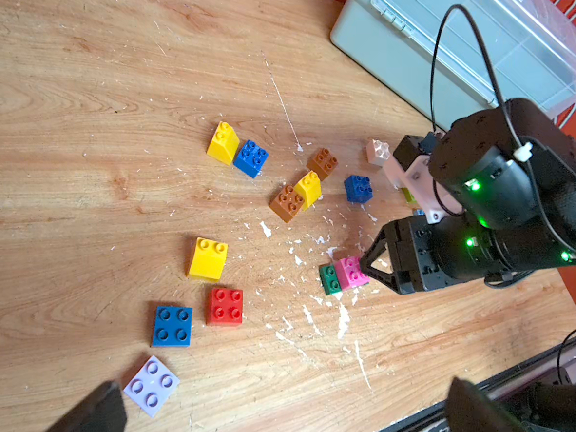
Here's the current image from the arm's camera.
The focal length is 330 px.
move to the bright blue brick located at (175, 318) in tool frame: left by 10 centimeters / down by 13 centimeters / forward by 16 centimeters
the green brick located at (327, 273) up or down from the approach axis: down
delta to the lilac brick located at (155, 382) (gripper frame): left by 10 centimeters / down by 15 centimeters / forward by 12 centimeters
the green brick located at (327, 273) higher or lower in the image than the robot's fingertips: higher
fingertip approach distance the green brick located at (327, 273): 26 centimeters
